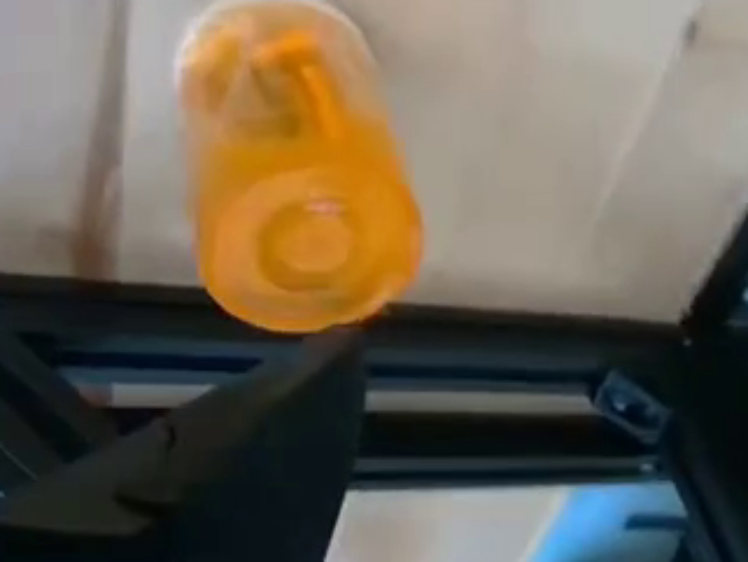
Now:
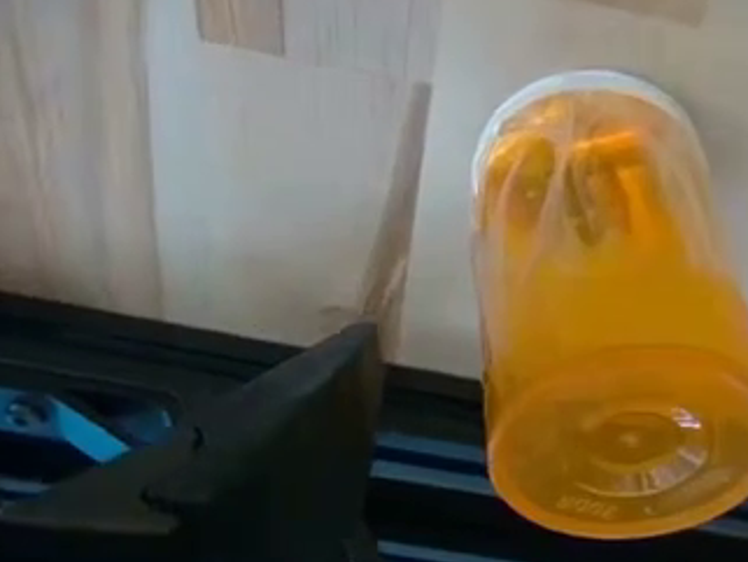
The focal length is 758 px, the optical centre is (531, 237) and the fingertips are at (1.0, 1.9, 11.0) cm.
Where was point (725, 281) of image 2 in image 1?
[379, 128]
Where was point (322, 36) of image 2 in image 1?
out of view
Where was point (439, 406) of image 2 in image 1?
[163, 313]
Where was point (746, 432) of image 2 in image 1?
[395, 217]
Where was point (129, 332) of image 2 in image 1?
out of view
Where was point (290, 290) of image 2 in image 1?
out of view
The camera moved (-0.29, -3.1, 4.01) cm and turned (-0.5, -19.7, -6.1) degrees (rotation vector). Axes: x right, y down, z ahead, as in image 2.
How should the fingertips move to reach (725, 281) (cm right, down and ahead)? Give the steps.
Same point in image 1: (379, 128)
Lens distortion: small
Without the rotation = (379, 128) rotated by (0.5, 19.7, 6.1) degrees = (655, 120)
Disparity in y = 120 − 281 = -161 px
Pixels from centre = 120 − 237 = -117 px
Depth = (focal length × move down − pixels from centre × move ahead) / disparity = (758 × (-3.1) − (-117) × 4.01) / (-161) = (-2349.8 − (-469.17)) / (-161) = -1880.63 / (-161) = 11.7 cm
Right of the camera = (x − centre x) × depth / focal length = (725 − 531) × 11.7 / 758 = 3.0 cm
Down from the camera = (y − centre y) × depth / focal length = (281 − 237) × 11.7 / 758 = 0.7 cm
From the fingertips = (right, down, depth) − fingertips = (3.0, 0.7, 11.7) − (1.0, 1.9, 11.0) = (2.0, -1.2, 0.7) cm
Is that point where the fingertips would close? maybe
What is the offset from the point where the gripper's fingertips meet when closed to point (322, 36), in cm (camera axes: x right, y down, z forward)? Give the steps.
Same point in image 1: out of view, so can't triangulate
Depth by eye ≈ 14.1 cm
Right of the camera = (x − centre x) × depth / focal length = (322 − 531) × 14.1 / 758 = -3.9 cm
Down from the camera = (y − centre y) × depth / focal length = (36 − 237) × 14.1 / 758 = -3.7 cm
From the fingertips = (right, down, depth) − fingertips = (-3.9, -3.7, 14.1) − (1.0, 1.9, 11.0) = (-4.9, -5.6, 3.1) cm
Is that point where the fingertips would close? no
